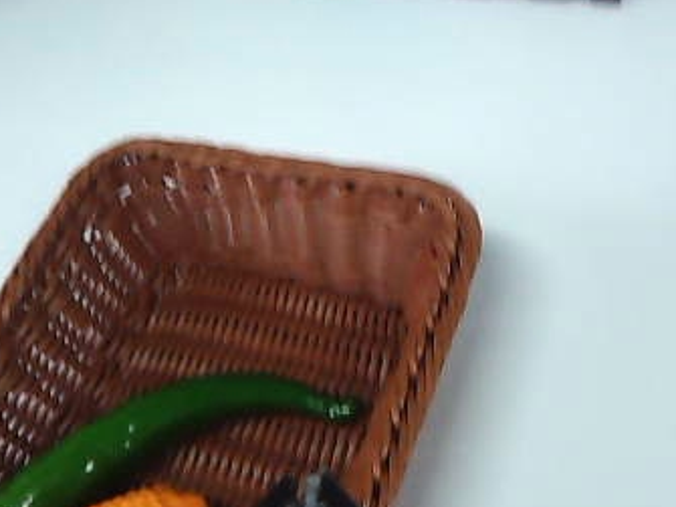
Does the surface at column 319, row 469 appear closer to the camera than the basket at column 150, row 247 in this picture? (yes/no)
yes
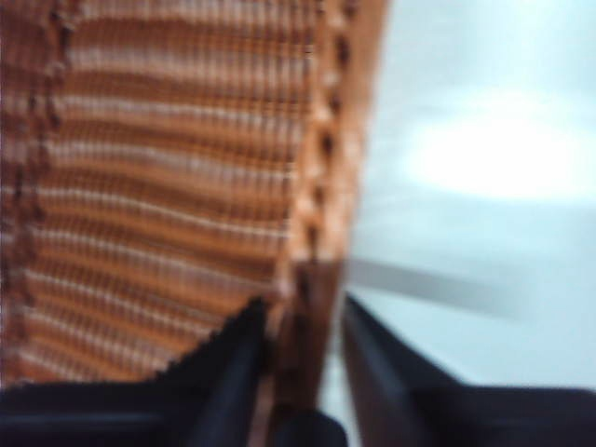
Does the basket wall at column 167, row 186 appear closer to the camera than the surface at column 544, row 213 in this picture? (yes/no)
no
